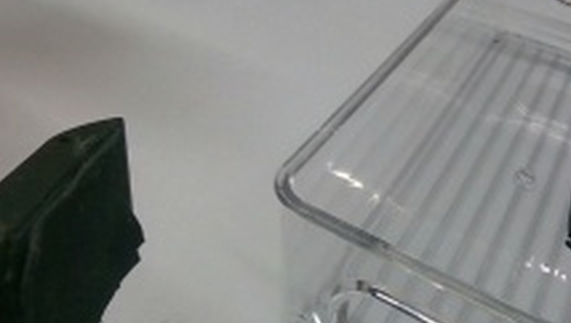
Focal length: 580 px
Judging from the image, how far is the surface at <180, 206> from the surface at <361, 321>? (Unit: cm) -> 10.1 cm
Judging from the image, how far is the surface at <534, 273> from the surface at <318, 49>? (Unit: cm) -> 16.7 cm
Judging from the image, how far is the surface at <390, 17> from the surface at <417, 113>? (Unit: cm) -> 14.1 cm
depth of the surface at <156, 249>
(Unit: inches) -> 8.4 in
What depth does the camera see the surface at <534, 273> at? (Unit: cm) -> 21.0 cm
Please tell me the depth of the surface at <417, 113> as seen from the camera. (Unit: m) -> 0.232 m
